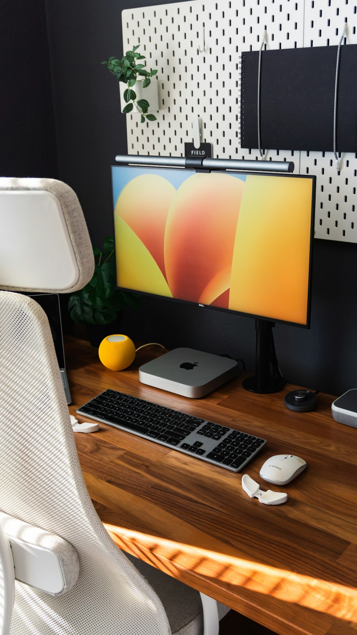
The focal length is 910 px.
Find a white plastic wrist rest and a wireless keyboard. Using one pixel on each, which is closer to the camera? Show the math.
White plastic wrist rest: pixel (261, 493), depth ~ 174.7 cm
Wireless keyboard: pixel (175, 429), depth ~ 195.7 cm
Compare the depths: 174.7 < 195.7
Closer: white plastic wrist rest
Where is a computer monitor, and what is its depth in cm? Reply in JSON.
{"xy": [218, 245], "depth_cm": 207.6}
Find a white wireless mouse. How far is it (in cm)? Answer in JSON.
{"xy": [282, 469], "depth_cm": 178.1}
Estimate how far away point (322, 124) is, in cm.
201.4
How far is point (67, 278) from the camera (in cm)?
136.6
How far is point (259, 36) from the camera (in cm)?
208.8
